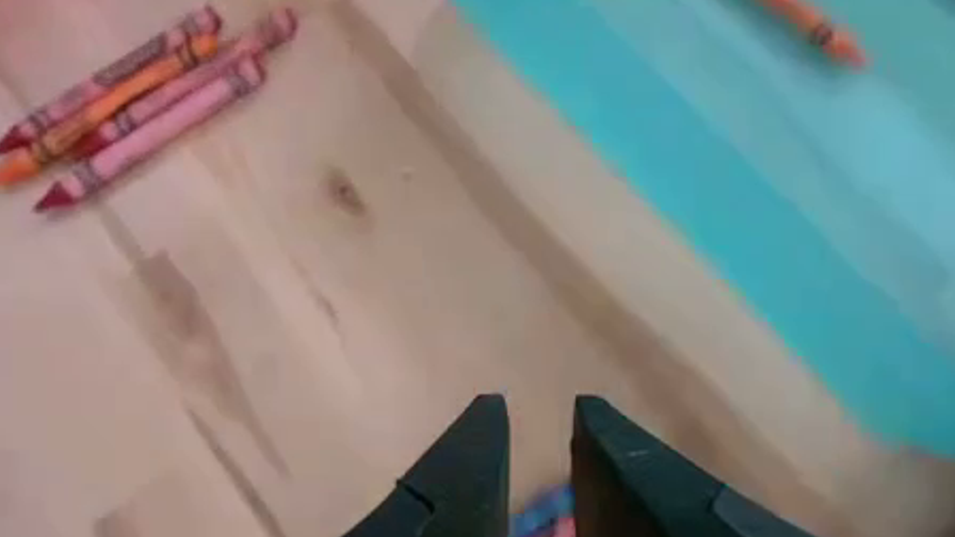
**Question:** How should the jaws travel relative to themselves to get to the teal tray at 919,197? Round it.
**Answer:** Right: 14cm, up: 1cm, forward: 15cm

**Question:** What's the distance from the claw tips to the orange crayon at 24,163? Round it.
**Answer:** 23cm

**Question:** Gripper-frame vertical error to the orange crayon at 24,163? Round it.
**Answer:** Up: 2cm

